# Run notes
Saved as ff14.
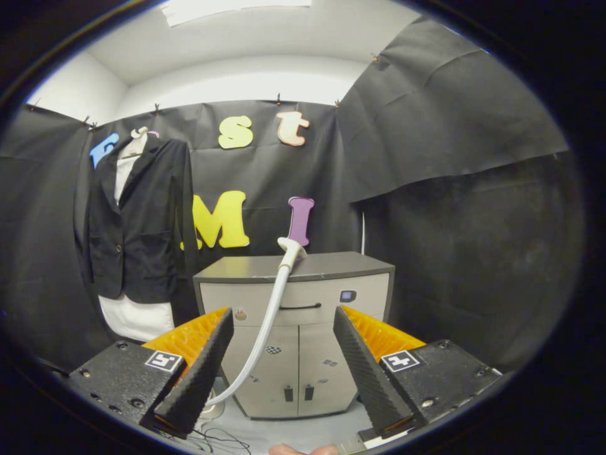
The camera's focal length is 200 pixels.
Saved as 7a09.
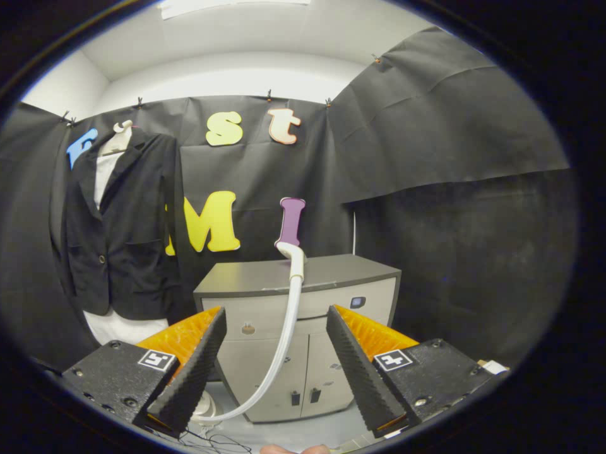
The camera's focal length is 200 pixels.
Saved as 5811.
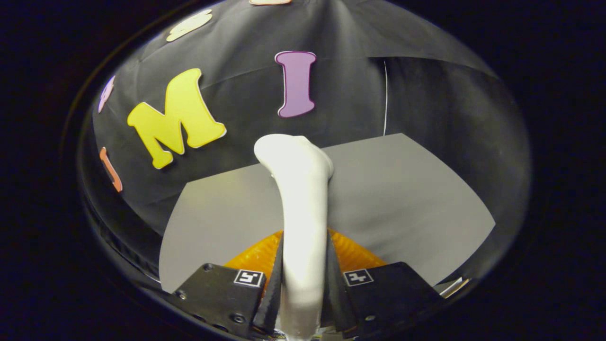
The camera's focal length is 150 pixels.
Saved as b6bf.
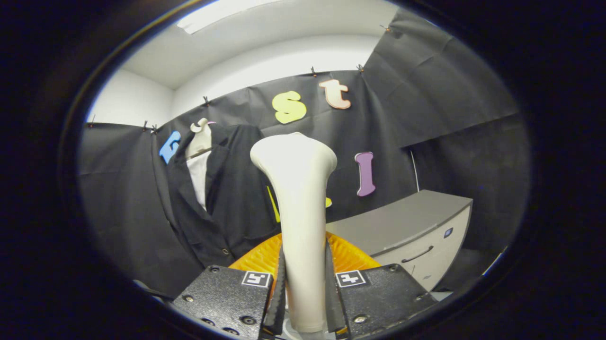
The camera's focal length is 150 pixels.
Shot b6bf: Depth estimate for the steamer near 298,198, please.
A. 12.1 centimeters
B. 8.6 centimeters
A
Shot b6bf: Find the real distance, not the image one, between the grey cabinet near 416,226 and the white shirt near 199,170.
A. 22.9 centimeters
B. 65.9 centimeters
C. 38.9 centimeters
B
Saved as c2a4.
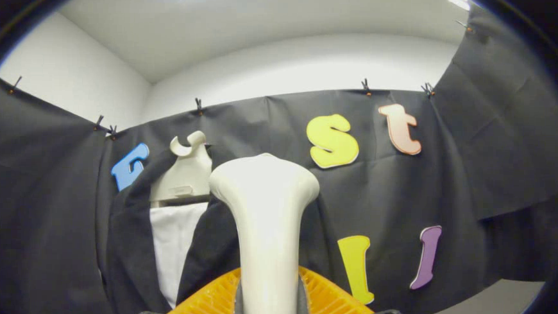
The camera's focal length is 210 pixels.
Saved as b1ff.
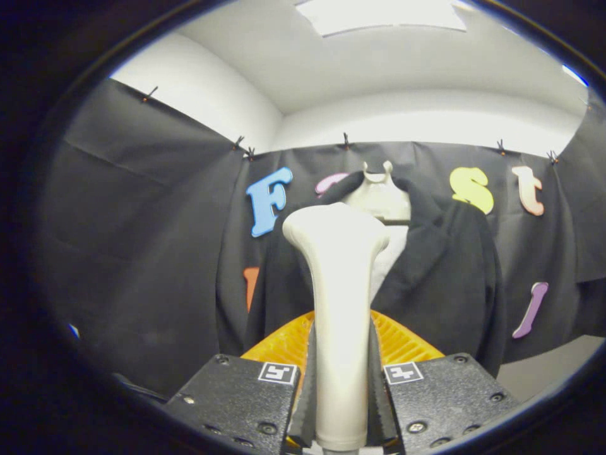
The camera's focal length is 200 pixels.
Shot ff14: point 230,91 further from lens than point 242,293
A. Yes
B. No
A
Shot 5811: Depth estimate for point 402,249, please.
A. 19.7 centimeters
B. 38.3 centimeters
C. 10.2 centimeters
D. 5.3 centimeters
C
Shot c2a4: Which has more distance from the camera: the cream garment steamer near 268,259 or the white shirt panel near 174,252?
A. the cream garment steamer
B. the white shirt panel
B
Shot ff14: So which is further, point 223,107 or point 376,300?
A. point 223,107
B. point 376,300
A
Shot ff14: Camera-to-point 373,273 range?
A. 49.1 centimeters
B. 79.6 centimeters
A
